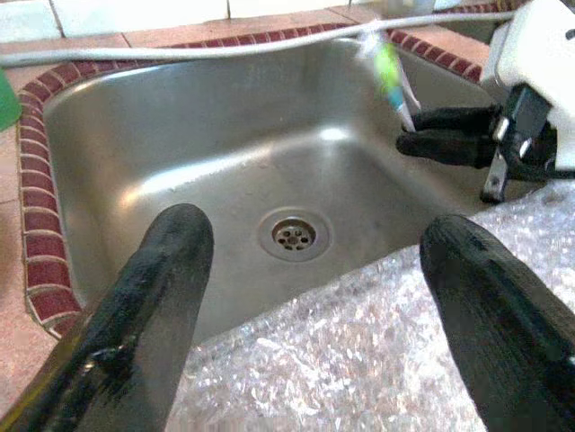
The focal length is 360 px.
is the drain at column 294, row 234 thinner than 20 cm across
(A) Yes
(B) No
(A) Yes

